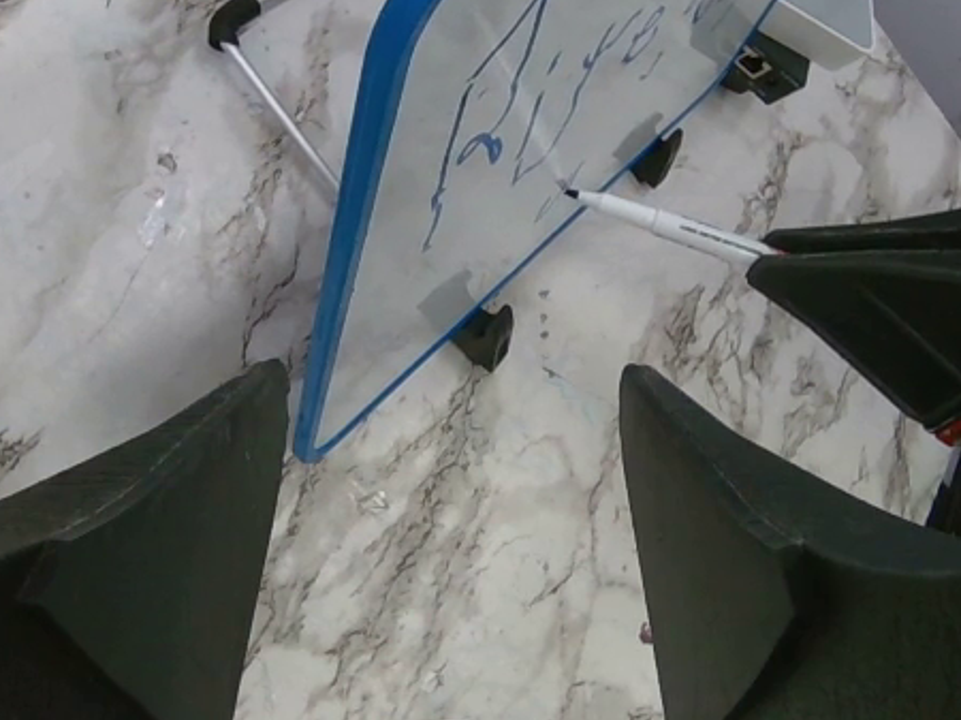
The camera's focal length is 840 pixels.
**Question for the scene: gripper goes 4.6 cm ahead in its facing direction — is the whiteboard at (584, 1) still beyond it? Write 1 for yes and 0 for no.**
1

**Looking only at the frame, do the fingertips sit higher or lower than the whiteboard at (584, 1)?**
The fingertips are lower in the frame.

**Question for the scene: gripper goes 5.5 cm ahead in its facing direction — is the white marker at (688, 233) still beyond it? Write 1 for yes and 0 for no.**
1

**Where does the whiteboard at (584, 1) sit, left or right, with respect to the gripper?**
Right, I think.

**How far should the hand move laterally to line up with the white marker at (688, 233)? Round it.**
About 8 cm to the right, I think.

